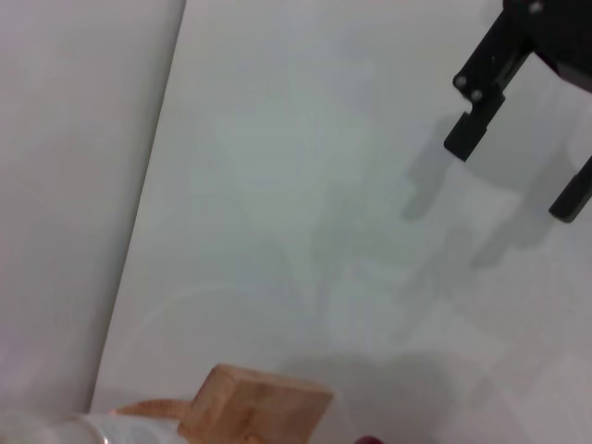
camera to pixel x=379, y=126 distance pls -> 377 mm.
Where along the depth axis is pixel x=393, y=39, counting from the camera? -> 392 mm.
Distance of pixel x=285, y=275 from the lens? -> 370 mm.
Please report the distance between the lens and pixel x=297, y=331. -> 356 mm.
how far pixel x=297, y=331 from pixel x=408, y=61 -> 195 mm.
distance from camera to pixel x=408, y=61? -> 383 mm.
